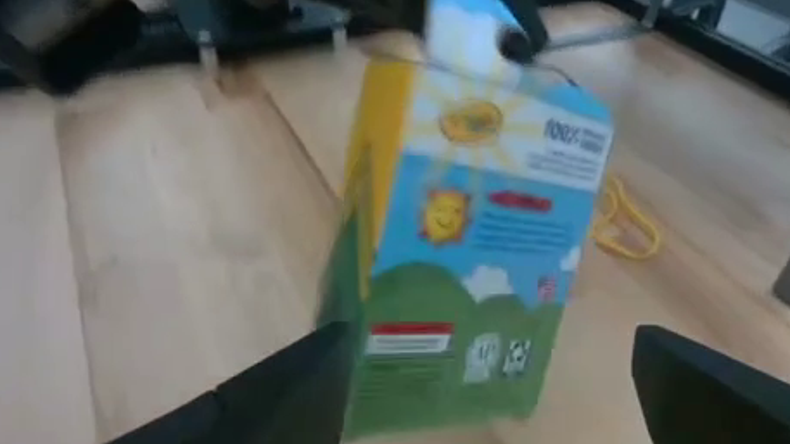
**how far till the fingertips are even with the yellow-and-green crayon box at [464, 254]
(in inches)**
1.5 in

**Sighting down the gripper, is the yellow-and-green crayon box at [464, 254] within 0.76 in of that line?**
yep

